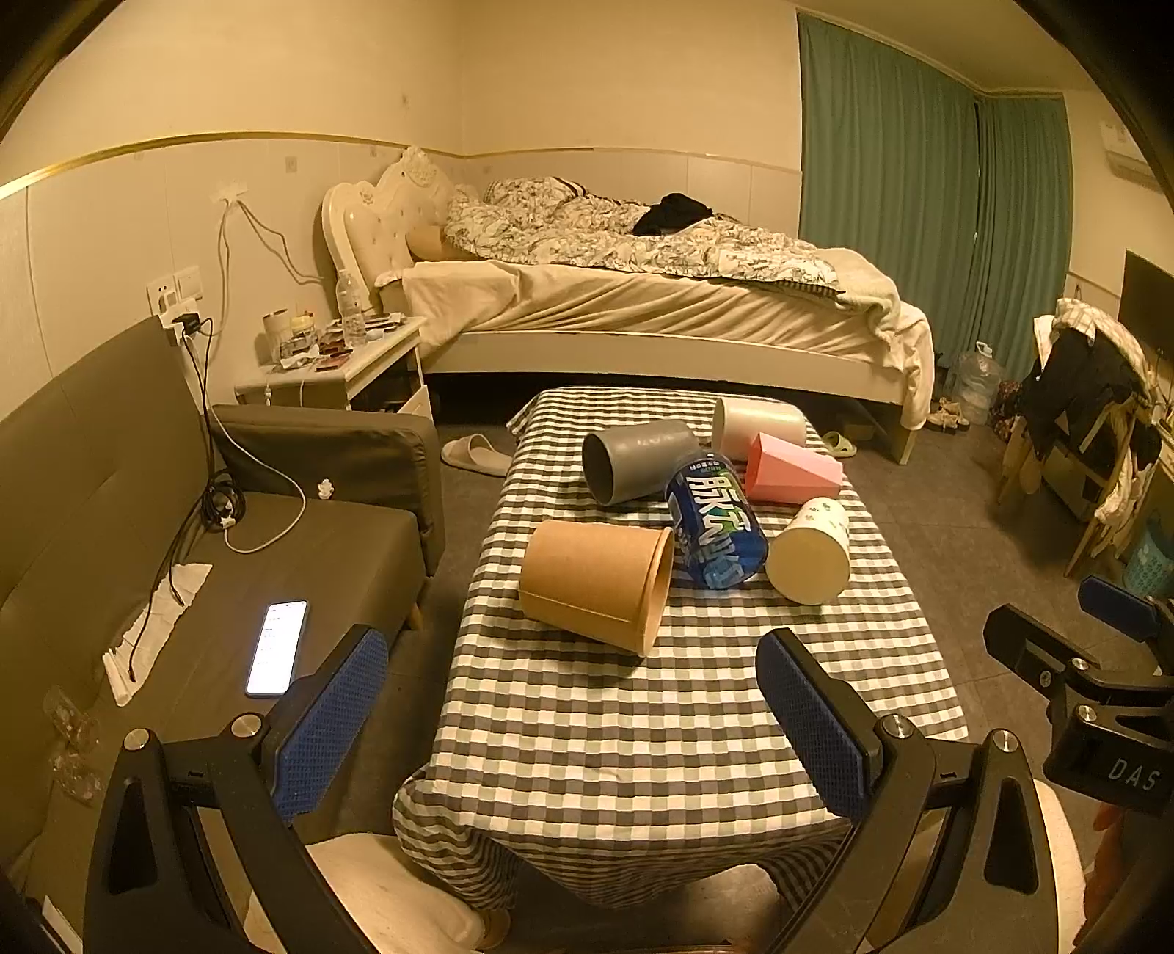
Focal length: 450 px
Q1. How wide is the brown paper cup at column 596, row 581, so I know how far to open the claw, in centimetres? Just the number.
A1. 7.4

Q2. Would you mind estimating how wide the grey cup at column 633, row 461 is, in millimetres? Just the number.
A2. 67

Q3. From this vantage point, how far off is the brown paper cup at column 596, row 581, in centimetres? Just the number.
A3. 27.3

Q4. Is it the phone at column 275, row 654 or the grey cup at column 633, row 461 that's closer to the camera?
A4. grey cup

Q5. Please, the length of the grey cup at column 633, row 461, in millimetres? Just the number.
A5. 115

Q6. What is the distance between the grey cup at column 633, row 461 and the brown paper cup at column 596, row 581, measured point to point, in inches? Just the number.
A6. 6.4

